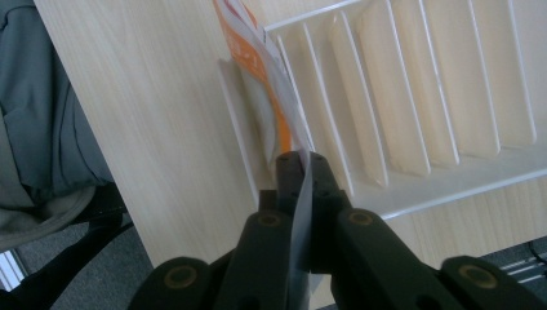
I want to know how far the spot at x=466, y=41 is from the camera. 20 cm
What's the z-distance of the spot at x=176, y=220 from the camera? 28 cm
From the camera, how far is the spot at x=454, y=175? 21 cm
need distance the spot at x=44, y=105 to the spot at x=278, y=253 37 cm
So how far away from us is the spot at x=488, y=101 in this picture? 20 cm
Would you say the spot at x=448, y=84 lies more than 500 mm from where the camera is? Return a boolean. False
